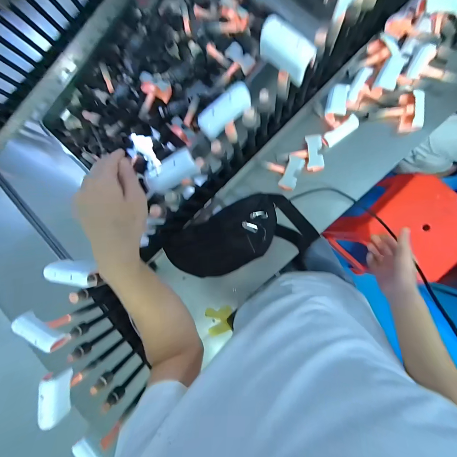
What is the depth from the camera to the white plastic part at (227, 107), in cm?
31.1
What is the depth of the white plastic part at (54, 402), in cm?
36.7
